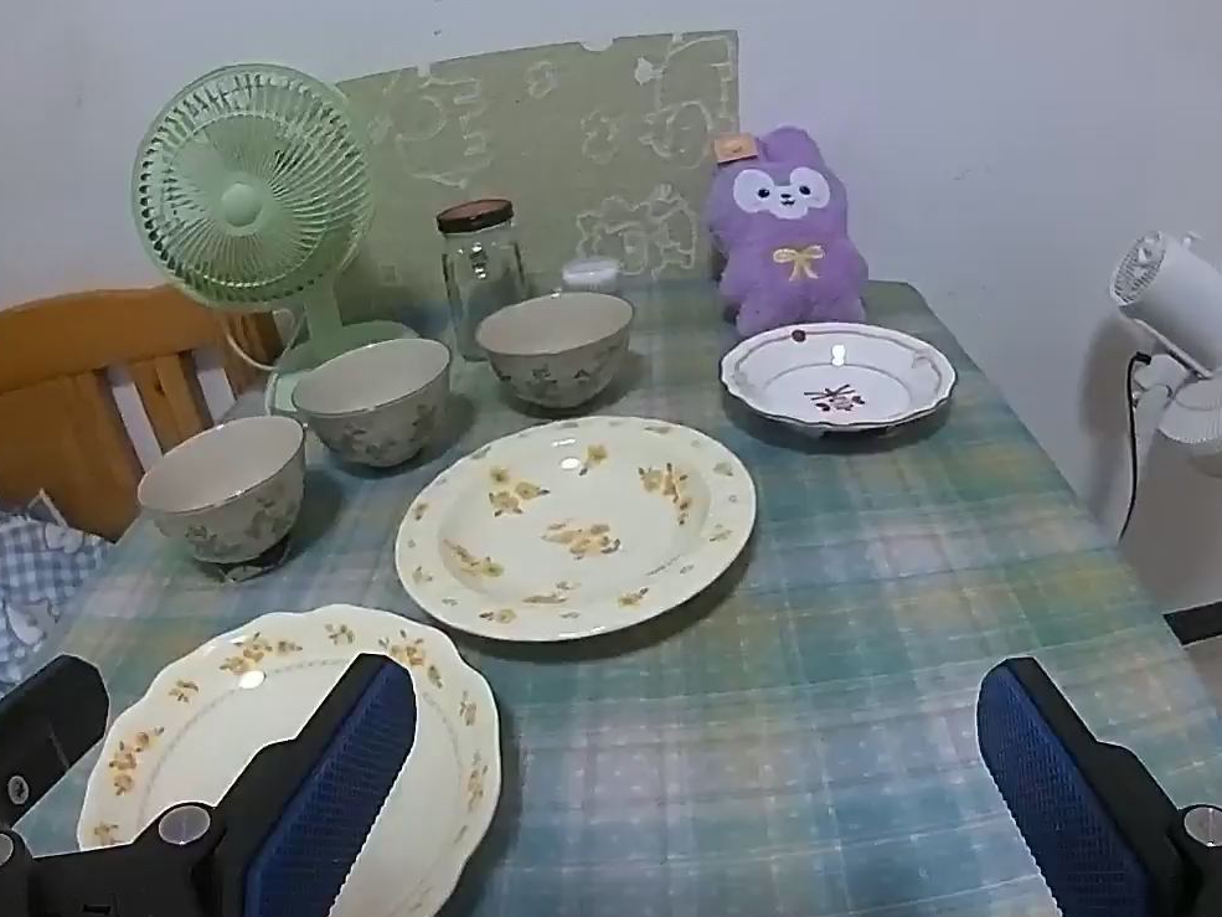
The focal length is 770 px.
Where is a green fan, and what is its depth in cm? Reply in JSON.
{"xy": [254, 161], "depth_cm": 49.4}
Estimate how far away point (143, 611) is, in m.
0.411
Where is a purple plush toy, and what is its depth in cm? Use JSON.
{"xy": [778, 206], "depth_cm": 67.0}
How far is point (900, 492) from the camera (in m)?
0.475
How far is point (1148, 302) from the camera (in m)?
0.656
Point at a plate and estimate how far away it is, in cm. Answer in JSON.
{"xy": [565, 531], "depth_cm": 45.5}
